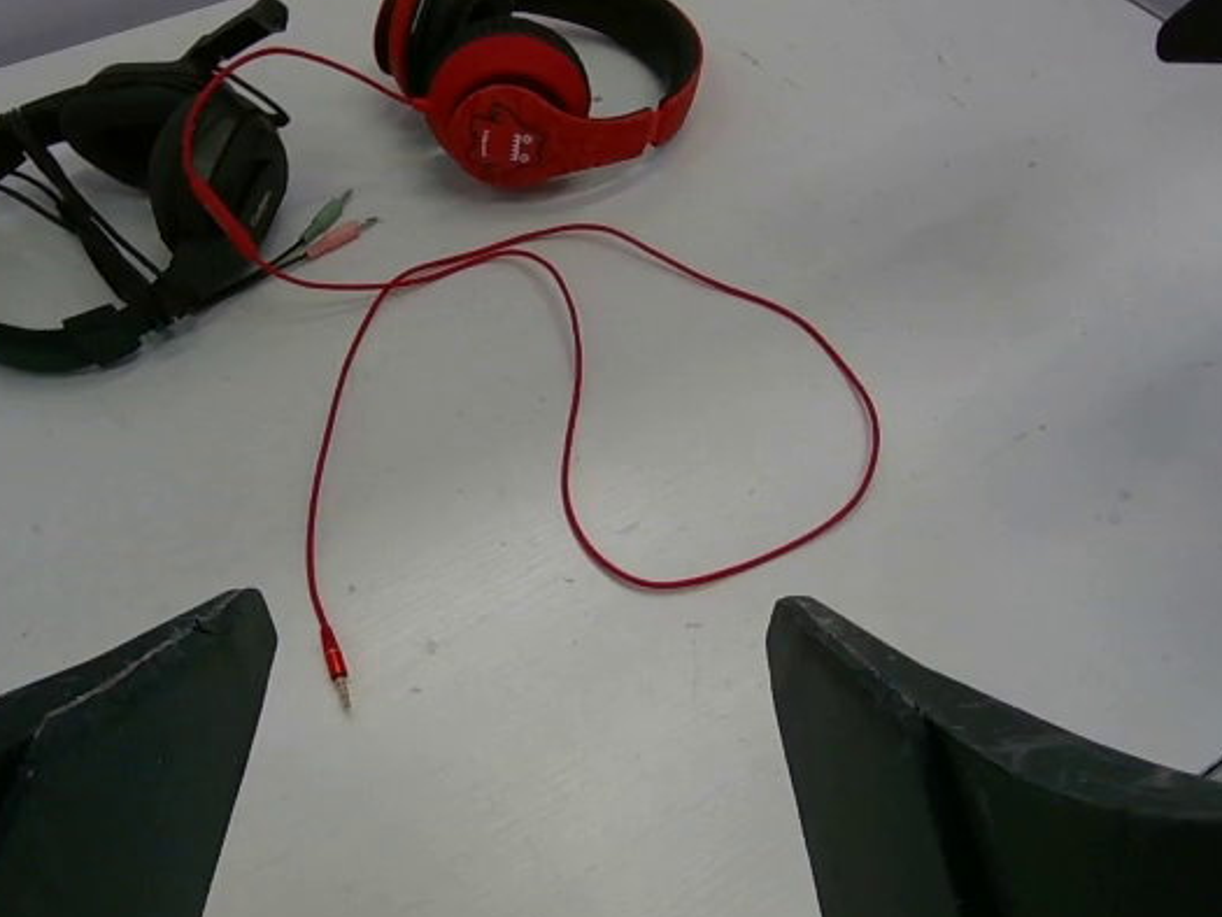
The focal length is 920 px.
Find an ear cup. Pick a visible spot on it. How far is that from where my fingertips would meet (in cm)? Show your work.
Where the fingertips would meet: at (515, 614), depth ≈ 14.9 cm
Ear cup: at (501, 50), depth ≈ 46.3 cm
Forward = object depth − fingertip depth = 46.3 − 14.9 = 31.4 cm
Right of the fingertips ≈ -1.8 cm
Down from the fingertips ≈ -25.2 cm
Distance = √(forward² + right² + down²) = √(31.4² + (-1.8)² + (-25.2)²) = 40.3 cm
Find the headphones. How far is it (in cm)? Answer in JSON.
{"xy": [117, 119], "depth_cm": 46.5}
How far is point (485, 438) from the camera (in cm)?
44.0
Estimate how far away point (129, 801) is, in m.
0.102
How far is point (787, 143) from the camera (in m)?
0.554
